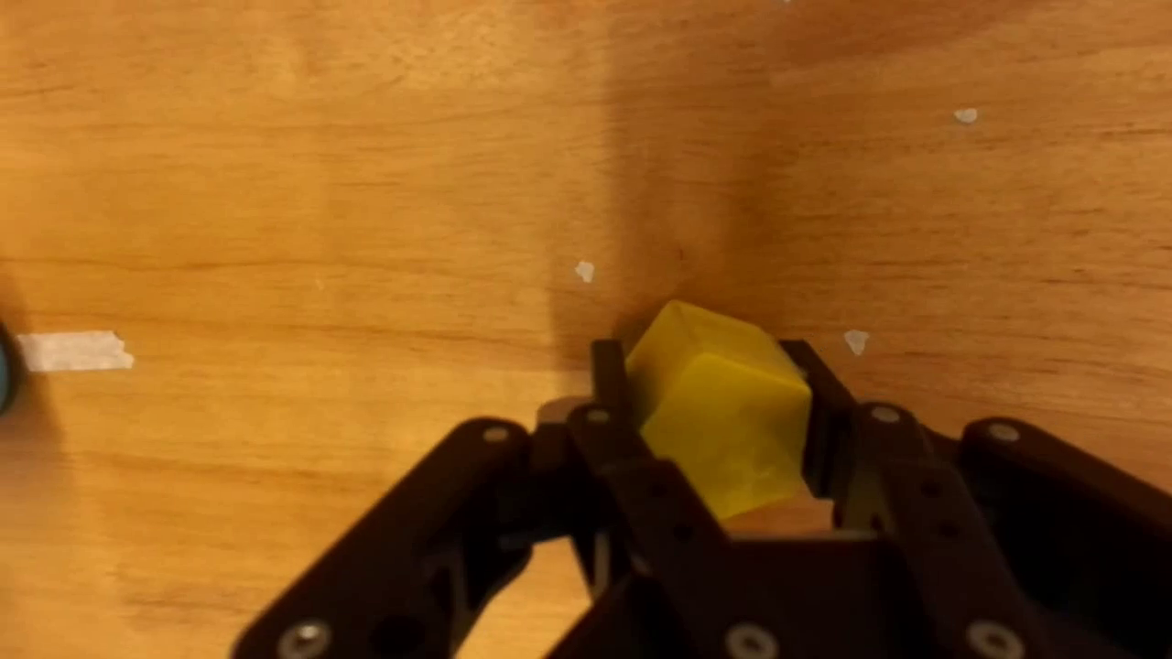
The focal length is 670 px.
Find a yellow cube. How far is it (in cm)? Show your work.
Location: (718, 385)
Endpoints: (649, 327), (800, 485)
Apparent size = √((800 - 649)² + (485 - 327)²) = 219 px
True size ≈ 5.0 cm
Distance = focal length × true size / apparent size = 670 × 5.0 / 219 = 15.3 cm
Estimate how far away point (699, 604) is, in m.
0.072
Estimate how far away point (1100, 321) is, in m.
0.164
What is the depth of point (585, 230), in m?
0.180
